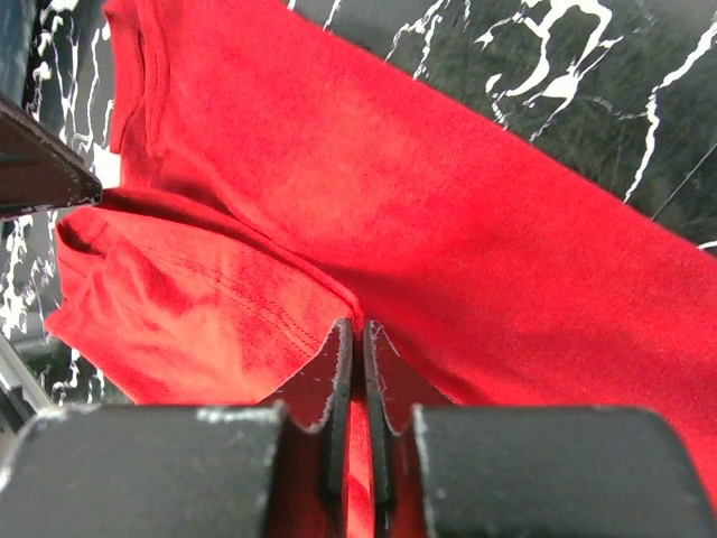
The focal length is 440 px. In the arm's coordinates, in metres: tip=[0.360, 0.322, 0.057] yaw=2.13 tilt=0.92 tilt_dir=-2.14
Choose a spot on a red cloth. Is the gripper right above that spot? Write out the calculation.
Red cloth: pixel (305, 187)
Spot straight below the gripper: (398, 316)
Gap right in the picture: about -0.042 m
Gap up in the picture: about 0.055 m
Picture right, in the arm's axes = (cos(yaw), sin(yaw)) = (cos(2.13), sin(2.13)) = (-0.531, 0.848)
Picture up, in the arm's axes = (-sin(yaw), cos(yaw)) = (-0.848, -0.531)
Move = gap right * picture right + gap up * picture up = -0.042 * (-0.531, 0.848) + 0.055 * (-0.848, -0.531) = (-0.024, -0.065) m
Goal = tip + move = (0.360, 0.322) + (-0.024, -0.065) = (0.336, 0.257) m
Length of the move = sqrt((-0.024)^2 + (-0.065)^2) = 0.069 m
Lined up (within 0.02 m)? 0.069 >= 0.02, so no
